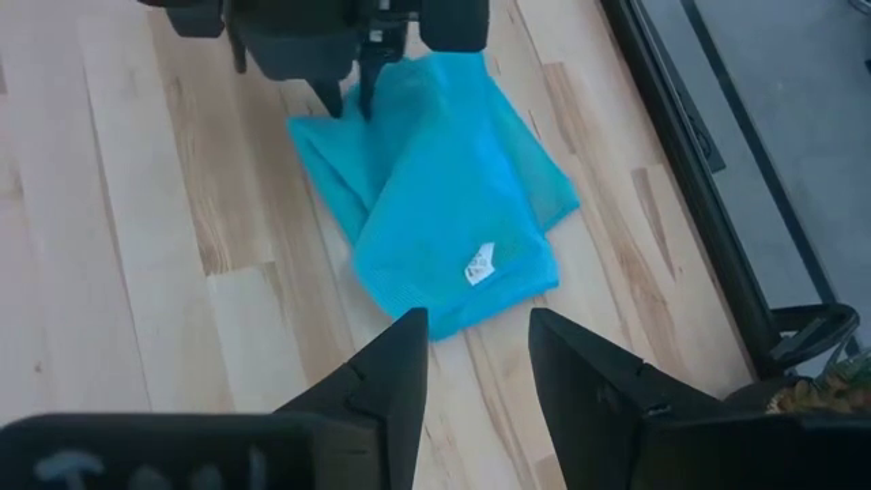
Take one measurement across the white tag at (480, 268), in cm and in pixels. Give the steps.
True size ≈ 3.0 cm
Edge pixels: (470, 283), (493, 250)
Size in the image = sqrt((493 - 470)^2 + (283 - 250)^2) = 40 px
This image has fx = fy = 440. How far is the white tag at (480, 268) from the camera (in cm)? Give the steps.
Distance = focal length * true size / size in the image = 440 * 3.0 / 40 = 33.0 cm
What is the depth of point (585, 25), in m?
0.428
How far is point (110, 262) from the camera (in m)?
0.270
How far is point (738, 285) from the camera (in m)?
0.382
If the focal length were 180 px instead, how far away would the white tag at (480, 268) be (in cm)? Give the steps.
Distance = focal length * true size / size in the image = 180 * 3.0 / 40 = 13.5 cm
